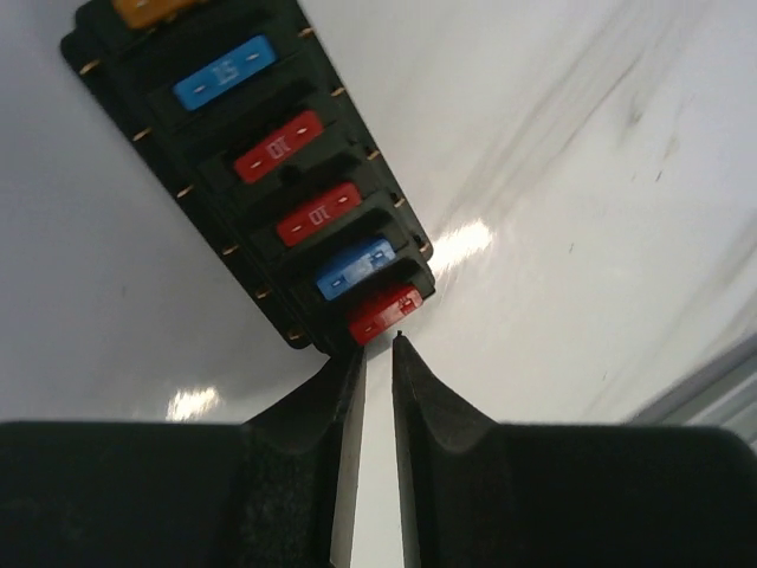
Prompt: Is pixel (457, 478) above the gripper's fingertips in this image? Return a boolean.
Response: false

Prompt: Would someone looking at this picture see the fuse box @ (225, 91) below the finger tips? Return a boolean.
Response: false

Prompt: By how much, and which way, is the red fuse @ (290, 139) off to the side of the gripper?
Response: left: 1.4 cm

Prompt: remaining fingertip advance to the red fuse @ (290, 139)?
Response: 1.3 cm

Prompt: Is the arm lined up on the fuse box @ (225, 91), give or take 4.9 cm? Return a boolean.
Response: false

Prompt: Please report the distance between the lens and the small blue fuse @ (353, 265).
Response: 12.1 cm

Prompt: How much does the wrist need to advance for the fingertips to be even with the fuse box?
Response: 1.7 cm

